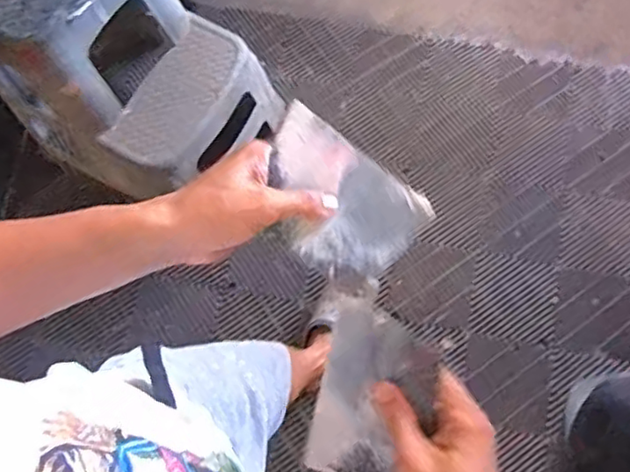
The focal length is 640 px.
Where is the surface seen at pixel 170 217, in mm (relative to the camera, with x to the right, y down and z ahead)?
(-101, -14, 457)

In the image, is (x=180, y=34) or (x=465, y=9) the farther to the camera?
(x=465, y=9)

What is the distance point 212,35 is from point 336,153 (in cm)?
103.5

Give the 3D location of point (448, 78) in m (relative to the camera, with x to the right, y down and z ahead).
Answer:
(0.375, -0.441, 1.740)

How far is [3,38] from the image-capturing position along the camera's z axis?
1134 mm

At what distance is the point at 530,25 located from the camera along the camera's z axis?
69.19 inches

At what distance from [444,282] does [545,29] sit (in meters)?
0.80

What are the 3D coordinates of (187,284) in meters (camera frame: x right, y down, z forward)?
(-0.296, 0.110, 1.527)

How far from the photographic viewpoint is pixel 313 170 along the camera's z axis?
1.646 ft

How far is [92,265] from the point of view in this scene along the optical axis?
0.45m

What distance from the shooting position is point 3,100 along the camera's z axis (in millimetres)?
1367

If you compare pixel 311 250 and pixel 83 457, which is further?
pixel 311 250

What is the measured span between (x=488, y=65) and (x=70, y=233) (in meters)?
1.53

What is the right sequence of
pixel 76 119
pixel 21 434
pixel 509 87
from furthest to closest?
pixel 509 87, pixel 76 119, pixel 21 434

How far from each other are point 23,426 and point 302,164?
26.5 centimetres

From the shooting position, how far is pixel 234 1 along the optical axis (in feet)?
6.18

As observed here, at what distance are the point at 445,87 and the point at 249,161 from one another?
4.461 ft

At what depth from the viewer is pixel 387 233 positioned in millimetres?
522

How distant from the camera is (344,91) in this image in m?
1.74

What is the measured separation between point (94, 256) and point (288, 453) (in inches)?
44.24

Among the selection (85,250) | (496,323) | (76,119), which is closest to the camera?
(85,250)

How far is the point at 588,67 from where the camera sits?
172.1cm
